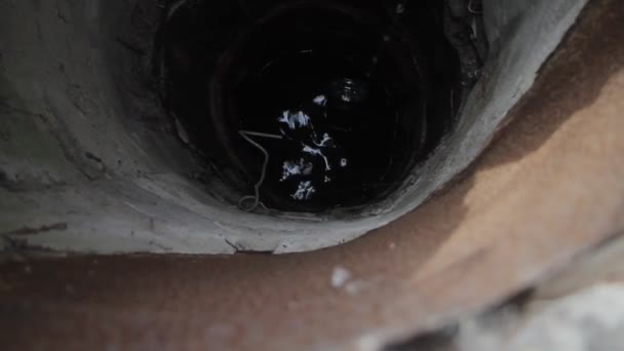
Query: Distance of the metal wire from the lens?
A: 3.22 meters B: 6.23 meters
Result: A
